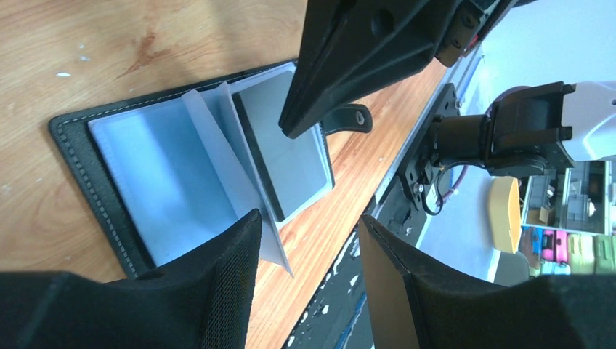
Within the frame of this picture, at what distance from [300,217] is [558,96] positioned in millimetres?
280

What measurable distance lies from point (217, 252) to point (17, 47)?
4.36 inches

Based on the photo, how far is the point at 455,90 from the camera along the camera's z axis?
1.600 feet

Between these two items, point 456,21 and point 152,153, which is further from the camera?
point 152,153

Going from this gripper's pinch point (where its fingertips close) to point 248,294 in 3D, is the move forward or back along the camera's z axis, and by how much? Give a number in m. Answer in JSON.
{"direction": "back", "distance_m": 0.038}

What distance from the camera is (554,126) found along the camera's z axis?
11.66 inches

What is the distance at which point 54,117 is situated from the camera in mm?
122

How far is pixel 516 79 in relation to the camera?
60.7 centimetres

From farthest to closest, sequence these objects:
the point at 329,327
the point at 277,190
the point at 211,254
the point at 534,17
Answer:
the point at 534,17 > the point at 329,327 > the point at 277,190 > the point at 211,254

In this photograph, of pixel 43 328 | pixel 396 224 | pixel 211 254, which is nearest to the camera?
pixel 43 328

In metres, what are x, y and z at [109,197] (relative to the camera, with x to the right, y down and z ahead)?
(-0.088, 0.008, 0.134)

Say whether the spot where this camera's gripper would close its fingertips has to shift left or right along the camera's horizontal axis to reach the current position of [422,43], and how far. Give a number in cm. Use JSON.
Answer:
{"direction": "right", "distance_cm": 4.6}

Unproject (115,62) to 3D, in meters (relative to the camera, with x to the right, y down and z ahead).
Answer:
(-0.089, -0.052, 0.140)

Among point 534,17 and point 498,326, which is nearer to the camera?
point 498,326

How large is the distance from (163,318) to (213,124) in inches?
4.21

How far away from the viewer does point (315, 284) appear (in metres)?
0.26

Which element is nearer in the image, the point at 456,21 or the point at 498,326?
the point at 498,326

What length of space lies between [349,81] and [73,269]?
0.466 feet

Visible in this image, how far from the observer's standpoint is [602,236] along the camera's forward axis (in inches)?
123.53

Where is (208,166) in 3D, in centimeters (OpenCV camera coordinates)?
(-5.7, -0.6, 16.9)

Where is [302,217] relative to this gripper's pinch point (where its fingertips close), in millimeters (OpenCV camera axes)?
(-8, 12, 90)

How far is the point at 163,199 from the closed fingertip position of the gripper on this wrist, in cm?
7.1

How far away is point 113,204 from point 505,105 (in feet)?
1.21

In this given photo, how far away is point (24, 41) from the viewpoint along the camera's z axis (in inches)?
4.61

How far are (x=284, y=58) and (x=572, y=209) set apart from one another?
4.35m

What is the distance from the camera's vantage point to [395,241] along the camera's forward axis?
0.10 metres

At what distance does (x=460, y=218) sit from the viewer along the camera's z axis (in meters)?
0.54
